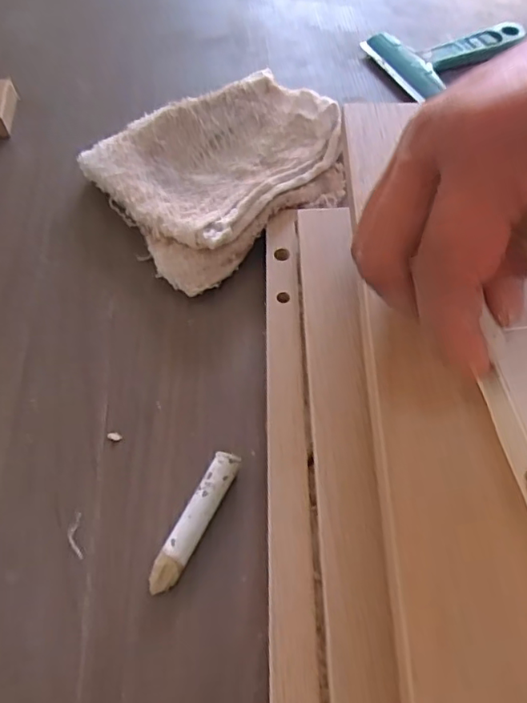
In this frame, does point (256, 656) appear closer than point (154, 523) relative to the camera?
Yes

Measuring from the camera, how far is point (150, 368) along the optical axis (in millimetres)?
313

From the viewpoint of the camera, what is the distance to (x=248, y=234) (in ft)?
1.104

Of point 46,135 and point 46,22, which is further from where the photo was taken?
point 46,22

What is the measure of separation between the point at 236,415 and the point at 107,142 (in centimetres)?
21.7

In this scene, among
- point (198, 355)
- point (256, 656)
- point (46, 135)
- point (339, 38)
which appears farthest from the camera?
point (339, 38)

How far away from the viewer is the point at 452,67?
44.4 centimetres

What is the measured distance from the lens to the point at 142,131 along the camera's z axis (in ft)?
1.269

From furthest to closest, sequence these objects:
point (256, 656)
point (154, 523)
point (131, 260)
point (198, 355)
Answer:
point (131, 260)
point (198, 355)
point (154, 523)
point (256, 656)

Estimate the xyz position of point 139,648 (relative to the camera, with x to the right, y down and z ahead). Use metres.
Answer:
(-0.049, 0.118, 0.249)

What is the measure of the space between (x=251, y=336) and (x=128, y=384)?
71 millimetres

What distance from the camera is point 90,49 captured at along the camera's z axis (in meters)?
0.469

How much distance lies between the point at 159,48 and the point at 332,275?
0.322m

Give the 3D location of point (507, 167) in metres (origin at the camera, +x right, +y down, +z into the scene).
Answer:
(0.067, -0.050, 0.145)

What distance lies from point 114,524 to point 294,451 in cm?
9.0

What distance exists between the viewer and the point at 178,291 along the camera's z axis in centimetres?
33.5

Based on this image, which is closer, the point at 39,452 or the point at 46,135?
the point at 39,452

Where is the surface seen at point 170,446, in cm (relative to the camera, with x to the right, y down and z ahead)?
(-4.6, 4.6, 29.4)

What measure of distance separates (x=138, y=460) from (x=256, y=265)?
13.3cm

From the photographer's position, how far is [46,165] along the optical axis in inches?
15.88

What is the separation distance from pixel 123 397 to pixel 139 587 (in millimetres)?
92

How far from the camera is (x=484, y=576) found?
6.82 inches

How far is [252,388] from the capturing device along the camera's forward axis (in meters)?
0.305
